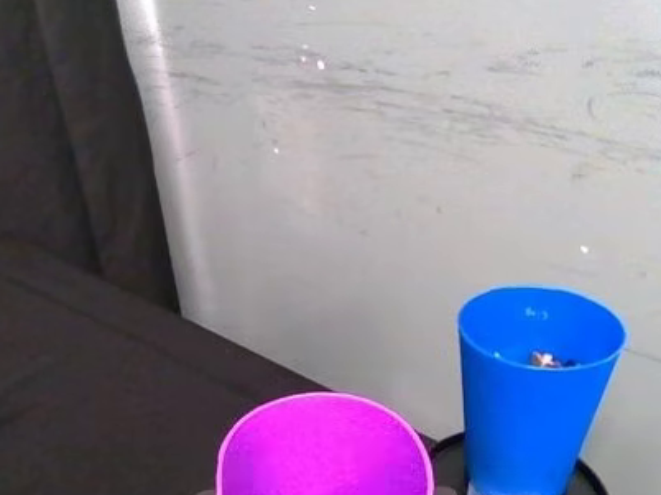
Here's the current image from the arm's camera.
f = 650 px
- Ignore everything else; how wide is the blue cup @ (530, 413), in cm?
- 5.2 centimeters
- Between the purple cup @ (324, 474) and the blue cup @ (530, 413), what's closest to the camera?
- The purple cup
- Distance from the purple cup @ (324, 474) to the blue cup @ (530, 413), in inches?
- 4.3 inches
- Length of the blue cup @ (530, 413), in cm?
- 9.4 centimeters
